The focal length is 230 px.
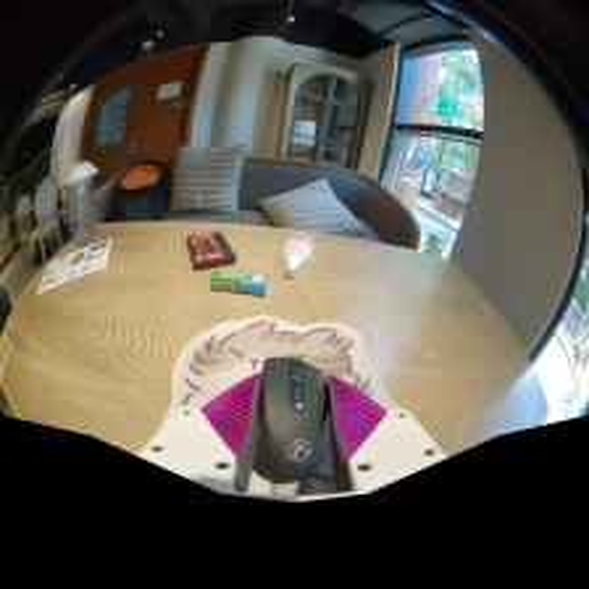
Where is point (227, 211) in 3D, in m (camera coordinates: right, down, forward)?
(-0.391, -0.475, 1.238)

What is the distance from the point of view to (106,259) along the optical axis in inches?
14.10

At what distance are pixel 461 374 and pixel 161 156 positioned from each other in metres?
3.210

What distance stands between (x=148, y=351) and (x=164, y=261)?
213 mm

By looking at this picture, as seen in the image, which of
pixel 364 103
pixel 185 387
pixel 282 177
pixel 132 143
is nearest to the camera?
pixel 185 387

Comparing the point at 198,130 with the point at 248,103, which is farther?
the point at 198,130

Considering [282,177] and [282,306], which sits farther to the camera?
[282,177]

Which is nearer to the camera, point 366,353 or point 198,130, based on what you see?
point 366,353

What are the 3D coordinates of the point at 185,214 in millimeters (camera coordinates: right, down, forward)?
(-634, -459, 1170)

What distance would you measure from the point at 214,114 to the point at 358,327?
278.7 cm

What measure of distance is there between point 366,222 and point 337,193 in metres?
0.263

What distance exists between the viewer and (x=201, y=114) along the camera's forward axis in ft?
5.957

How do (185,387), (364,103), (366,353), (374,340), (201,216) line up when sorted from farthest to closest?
(364,103) > (201,216) > (374,340) > (366,353) > (185,387)

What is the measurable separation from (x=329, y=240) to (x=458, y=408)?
471mm

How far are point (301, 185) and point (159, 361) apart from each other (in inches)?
52.84

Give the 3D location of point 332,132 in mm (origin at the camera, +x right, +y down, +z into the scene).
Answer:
(441, -1883, 2185)

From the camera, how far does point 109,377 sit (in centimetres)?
18.1

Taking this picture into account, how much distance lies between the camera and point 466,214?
2.920ft

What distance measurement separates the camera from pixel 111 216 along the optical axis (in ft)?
3.109

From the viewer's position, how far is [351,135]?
213.8 centimetres

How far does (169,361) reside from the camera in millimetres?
223

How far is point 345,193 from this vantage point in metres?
1.367

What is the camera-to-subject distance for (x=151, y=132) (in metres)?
1.836
